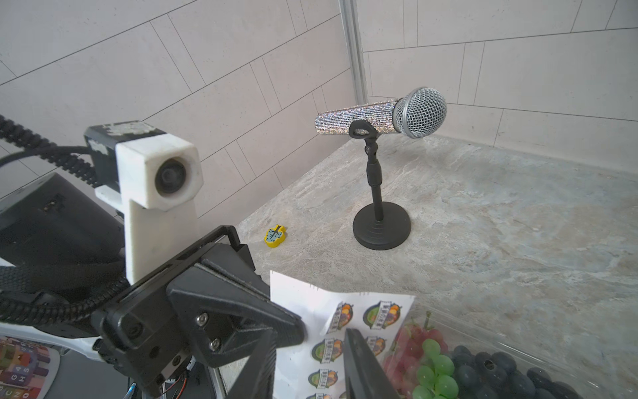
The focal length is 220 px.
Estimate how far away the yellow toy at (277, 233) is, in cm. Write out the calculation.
Real size ≈ 5.7 cm
Edge pixels: (266, 243), (285, 227)
Apparent size = sqrt((285 - 266)^2 + (243 - 227)^2) = 25 px
Distance from the camera = focal length * real size / apparent size = 220 * 5.7 / 25 = 50.2 cm
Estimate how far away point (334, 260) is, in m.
0.456
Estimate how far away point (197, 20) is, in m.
0.474
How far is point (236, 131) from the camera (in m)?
0.605
